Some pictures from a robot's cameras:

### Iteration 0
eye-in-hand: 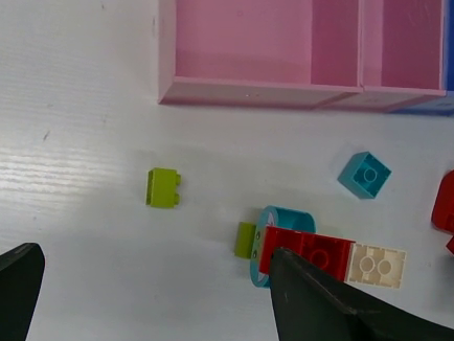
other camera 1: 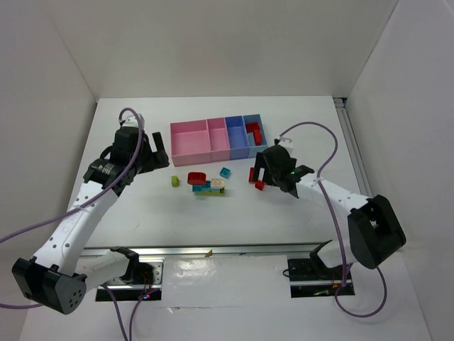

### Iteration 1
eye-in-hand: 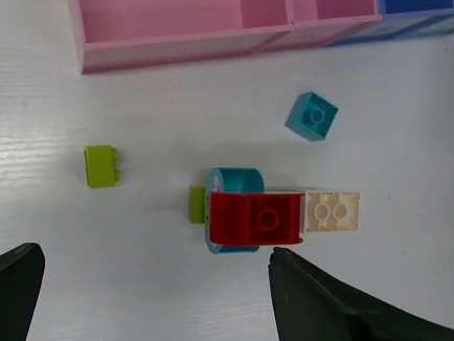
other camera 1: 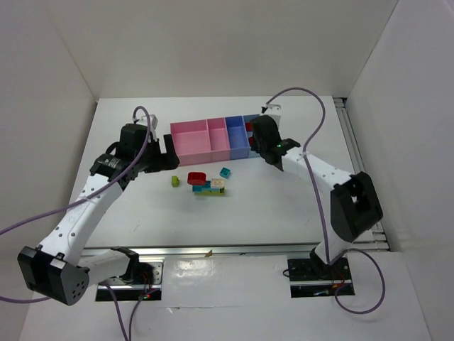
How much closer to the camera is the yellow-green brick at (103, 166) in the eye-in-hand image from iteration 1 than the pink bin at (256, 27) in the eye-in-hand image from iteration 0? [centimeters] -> 6.2 centimeters
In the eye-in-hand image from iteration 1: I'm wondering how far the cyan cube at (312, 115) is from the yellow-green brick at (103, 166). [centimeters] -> 19.6 centimeters
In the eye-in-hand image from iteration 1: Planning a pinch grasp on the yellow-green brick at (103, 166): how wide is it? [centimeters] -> 2.3 centimeters
